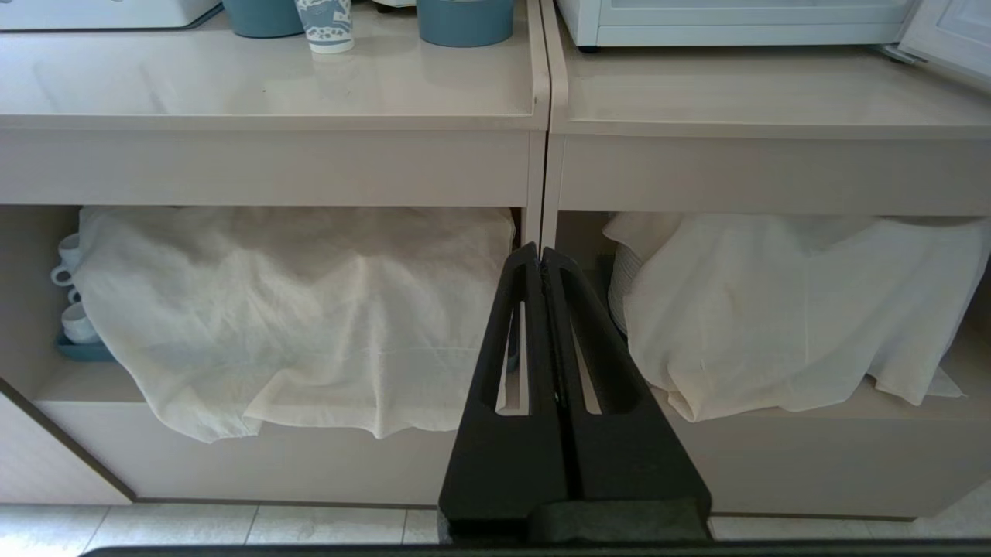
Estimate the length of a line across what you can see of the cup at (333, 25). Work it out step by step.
True span ≈ 5.2 cm
Opposite edges: (303, 27), (350, 24)
Span in the image = √((350 - 303)² + (27 - 24)²) = 47 px
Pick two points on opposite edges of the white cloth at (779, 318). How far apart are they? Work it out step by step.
True span ≈ 46.8 cm
Opposite edges: (624, 317), (959, 320)
Span in the image = √((959 - 624)² + (320 - 317)²) = 335 px
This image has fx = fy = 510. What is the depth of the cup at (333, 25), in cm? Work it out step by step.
Distance from the camera = focal length · true span / span in the image = 510 · 5.2 / 47 = 56.4 cm
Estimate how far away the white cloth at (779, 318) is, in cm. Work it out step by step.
Distance from the camera = focal length · true span / span in the image = 510 · 46.8 / 335 = 71.2 cm
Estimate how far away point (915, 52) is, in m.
0.515
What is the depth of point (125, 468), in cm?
96.0
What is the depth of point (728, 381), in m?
0.778
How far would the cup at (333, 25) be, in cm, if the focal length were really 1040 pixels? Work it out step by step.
Distance from the camera = focal length · true span / span in the image = 1040 · 5.2 / 47 = 115.1 cm
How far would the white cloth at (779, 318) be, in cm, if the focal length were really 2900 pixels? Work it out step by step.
Distance from the camera = focal length · true span / span in the image = 2900 · 46.8 / 335 = 405.1 cm
